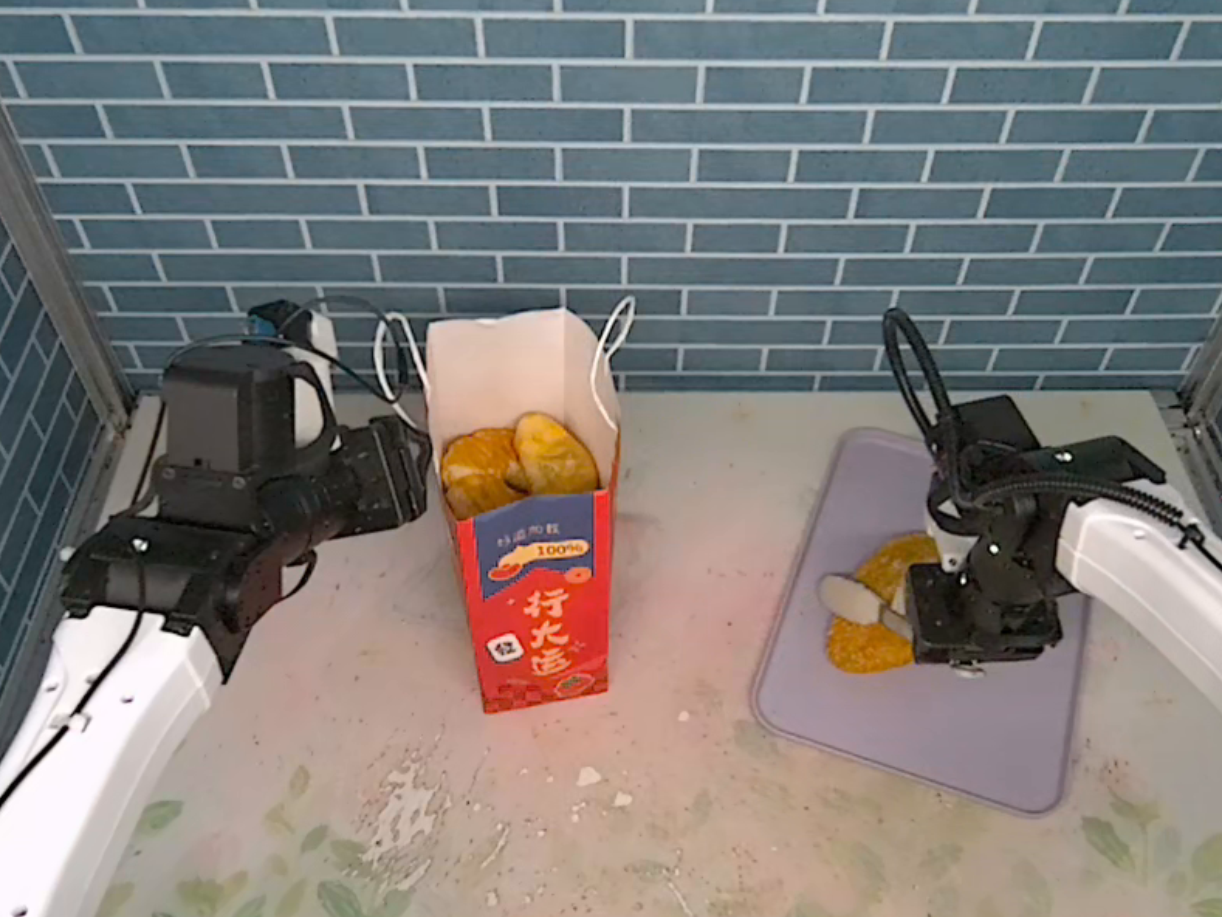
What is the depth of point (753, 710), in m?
0.99
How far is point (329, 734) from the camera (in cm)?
98.8
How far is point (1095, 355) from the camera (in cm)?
126.2
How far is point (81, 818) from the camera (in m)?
0.46
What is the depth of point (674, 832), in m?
0.93
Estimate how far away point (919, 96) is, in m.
1.02
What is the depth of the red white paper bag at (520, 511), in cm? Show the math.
Physical size ~ 33.1 cm
Endpoints: (505, 315), (535, 707)
Apparent size = sqrt((535 - 505)**2 + (707 - 315)**2) = 393 px
Focal length ~ 1140 px
Distance from the camera = focal length * physical size / apparent size = 1140 * 33.1 / 393 = 96.0 cm
